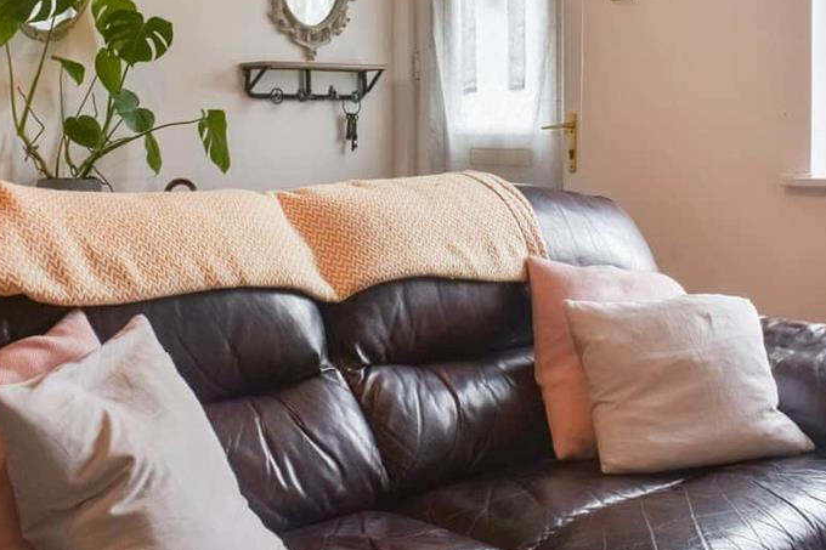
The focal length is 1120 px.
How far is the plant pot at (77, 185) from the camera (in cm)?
326.6
